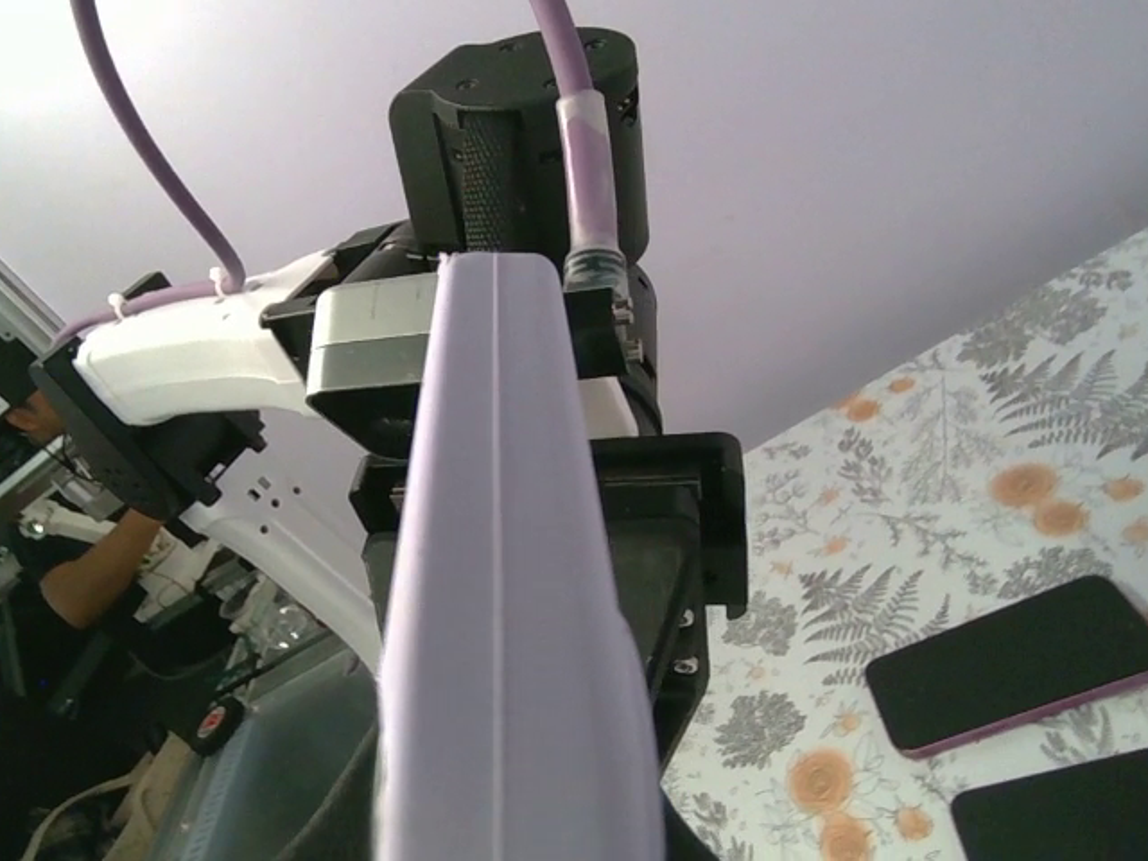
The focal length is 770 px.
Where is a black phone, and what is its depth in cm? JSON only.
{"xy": [1068, 646], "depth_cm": 42.3}
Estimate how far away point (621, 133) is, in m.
0.203
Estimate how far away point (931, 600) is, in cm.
50.9
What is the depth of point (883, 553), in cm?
56.1
